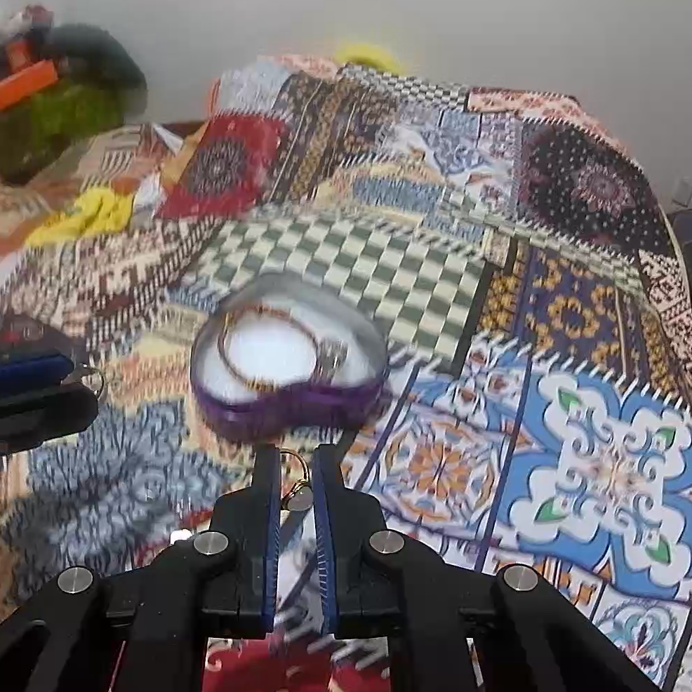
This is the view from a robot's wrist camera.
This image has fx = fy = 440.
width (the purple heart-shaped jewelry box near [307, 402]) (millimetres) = 101
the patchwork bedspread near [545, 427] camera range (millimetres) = 207
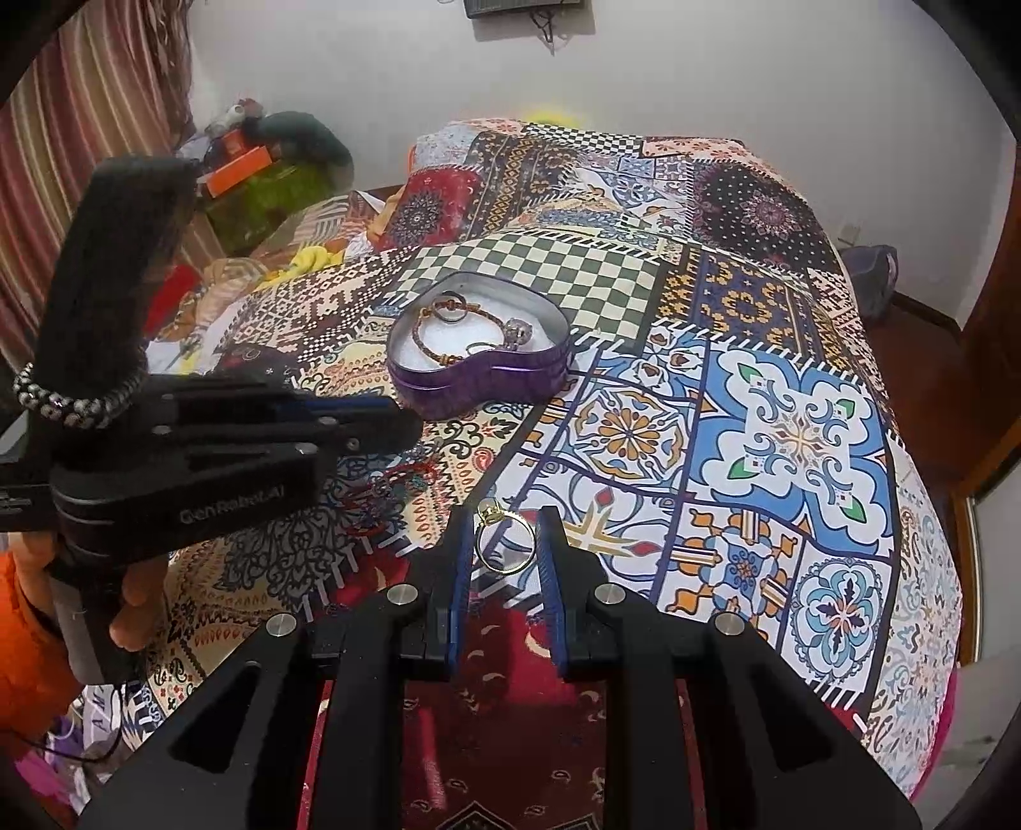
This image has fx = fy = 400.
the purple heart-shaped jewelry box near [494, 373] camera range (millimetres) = 201
